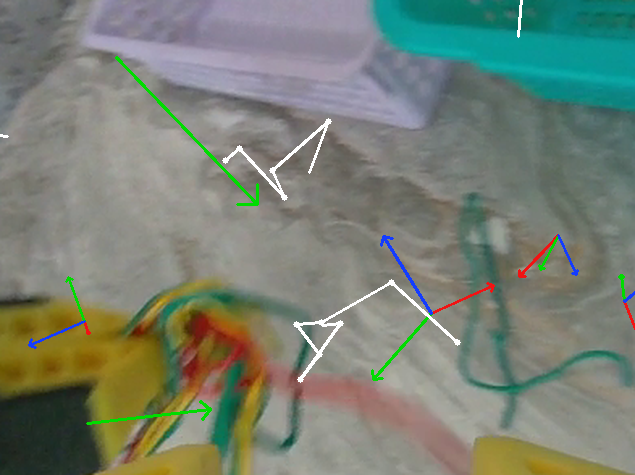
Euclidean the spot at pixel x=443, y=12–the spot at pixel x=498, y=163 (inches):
3.4
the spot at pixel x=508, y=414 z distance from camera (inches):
11.1
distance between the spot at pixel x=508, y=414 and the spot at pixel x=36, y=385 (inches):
7.8
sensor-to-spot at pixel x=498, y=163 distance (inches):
12.8
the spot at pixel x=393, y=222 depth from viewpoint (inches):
13.8
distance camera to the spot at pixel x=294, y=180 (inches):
15.7
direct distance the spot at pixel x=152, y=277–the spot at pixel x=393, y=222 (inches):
7.3
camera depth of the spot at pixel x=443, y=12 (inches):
11.0
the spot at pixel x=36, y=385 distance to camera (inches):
7.3
